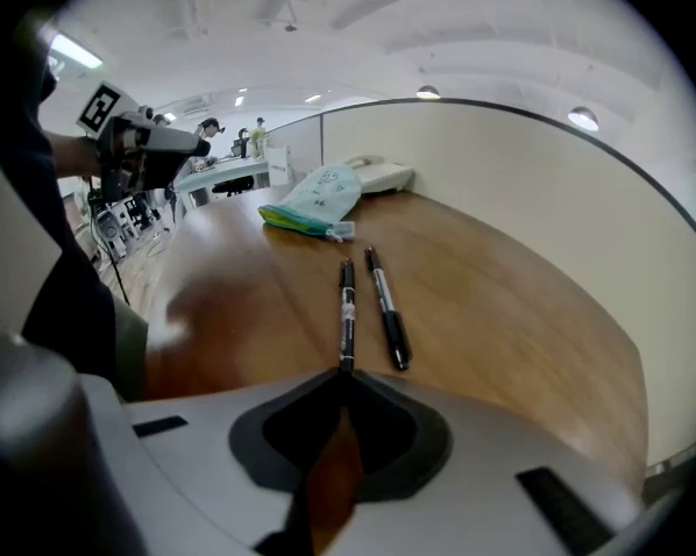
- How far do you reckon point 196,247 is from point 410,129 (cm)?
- ~57.3 centimeters
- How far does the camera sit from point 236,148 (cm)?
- ~296.1 centimeters
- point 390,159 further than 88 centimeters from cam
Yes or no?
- no
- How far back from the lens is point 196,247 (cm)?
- ~23.4 centimeters
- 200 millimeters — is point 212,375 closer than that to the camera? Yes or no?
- yes
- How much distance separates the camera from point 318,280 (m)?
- ~0.181 meters
